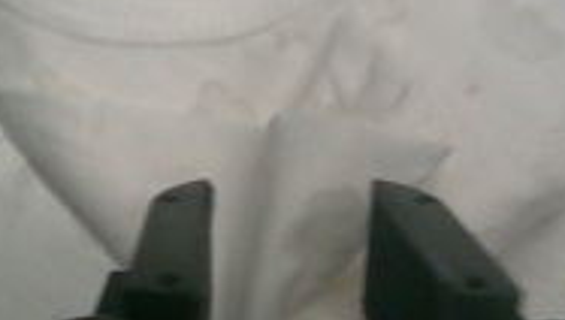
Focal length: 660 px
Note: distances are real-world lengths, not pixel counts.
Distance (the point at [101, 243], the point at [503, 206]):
8.5 cm
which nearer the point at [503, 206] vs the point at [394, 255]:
the point at [394, 255]
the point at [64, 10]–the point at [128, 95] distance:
2.6 cm
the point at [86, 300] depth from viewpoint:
13.9 cm
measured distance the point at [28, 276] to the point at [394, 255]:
9.0 cm
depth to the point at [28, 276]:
14.1 cm
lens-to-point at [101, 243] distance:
14.2 cm
